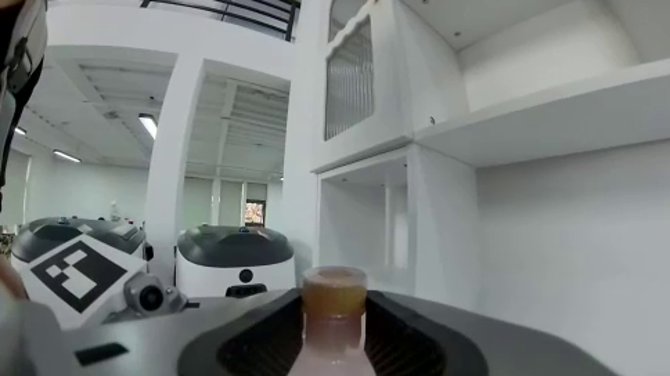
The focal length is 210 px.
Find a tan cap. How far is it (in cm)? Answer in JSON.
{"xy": [334, 296], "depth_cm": 9.0}
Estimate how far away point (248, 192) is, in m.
4.89
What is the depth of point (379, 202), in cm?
59.6
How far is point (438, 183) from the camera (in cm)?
30.3
